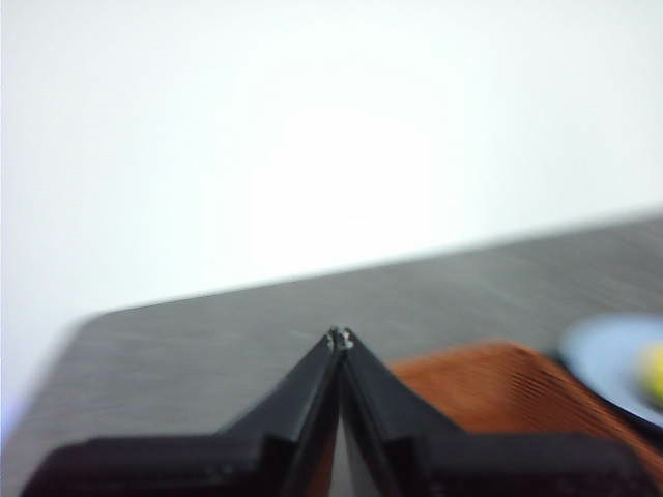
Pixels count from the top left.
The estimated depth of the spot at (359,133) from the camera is 0.770 meters.
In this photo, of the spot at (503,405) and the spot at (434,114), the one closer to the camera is the spot at (503,405).
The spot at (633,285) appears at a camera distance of 0.695 meters.
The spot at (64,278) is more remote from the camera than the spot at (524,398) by 0.275 meters.
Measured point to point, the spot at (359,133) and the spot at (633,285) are 0.473 meters apart.
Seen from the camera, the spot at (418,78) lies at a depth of 0.758 meters.
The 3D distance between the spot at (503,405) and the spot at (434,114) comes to 0.488 meters.
